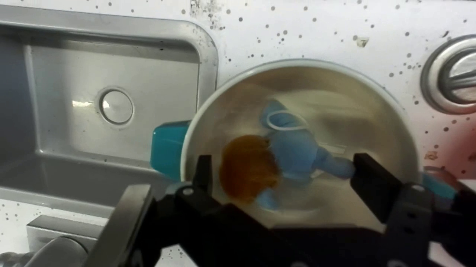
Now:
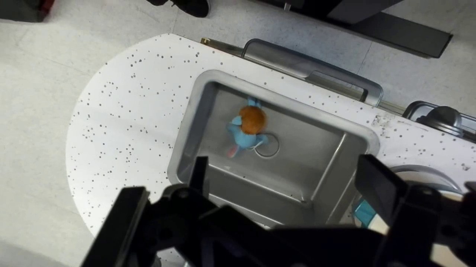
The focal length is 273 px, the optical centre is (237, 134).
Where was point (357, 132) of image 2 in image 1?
[172, 34]
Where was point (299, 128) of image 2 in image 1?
[143, 70]
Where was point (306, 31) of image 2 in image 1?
out of view
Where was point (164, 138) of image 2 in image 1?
out of view
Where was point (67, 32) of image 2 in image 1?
out of view
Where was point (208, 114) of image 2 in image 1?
[21, 84]
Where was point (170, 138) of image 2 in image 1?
out of view
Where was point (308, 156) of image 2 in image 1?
[170, 107]
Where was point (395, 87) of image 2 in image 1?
hidden
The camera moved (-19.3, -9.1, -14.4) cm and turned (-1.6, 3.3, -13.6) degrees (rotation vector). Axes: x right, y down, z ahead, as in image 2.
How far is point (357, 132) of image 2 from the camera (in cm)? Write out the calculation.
Same point in image 1: (172, 34)
Lens distortion: small
With the camera's turn undone = (172, 34) rotated by (1.6, -3.3, 13.6) degrees = (182, 9)
Disparity in x = 182 - 357 = -175 px
Pixels from centre = 182 - 237 = -55 px
Depth = (focal length · move right - pixels from centre · move ahead) / disparity = (273 · (-19.3) - (-55) · (-14.4)) / (-175) = (-5268.9 - 792) / (-175) = -6060.9 / (-175) = 34.6 cm
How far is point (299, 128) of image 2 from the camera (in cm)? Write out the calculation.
Same point in image 1: (143, 70)
Lens distortion: small
With the camera's turn undone = (143, 70) rotated by (1.6, -3.3, 13.6) degrees = (144, 38)
Disparity in x = 144 - 299 = -155 px
Pixels from centre = 144 - 237 = -93 px
Depth = (focal length · move right - pixels from centre · move ahead) / disparity = (273 · (-19.3) - (-93) · (-14.4)) / (-155) = (-5268.9 - 1339.2) / (-155) = -6608.1 / (-155) = 42.6 cm
